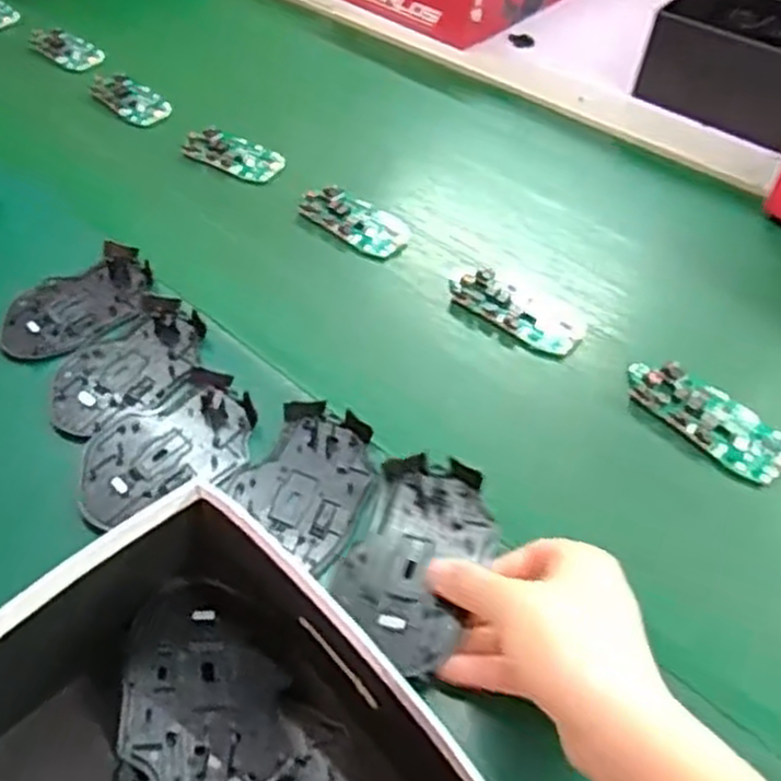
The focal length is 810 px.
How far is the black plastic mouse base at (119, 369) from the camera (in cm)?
54.4
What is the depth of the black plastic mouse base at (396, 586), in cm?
42.5
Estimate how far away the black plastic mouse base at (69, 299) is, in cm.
58.5
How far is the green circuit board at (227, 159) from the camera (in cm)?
72.7
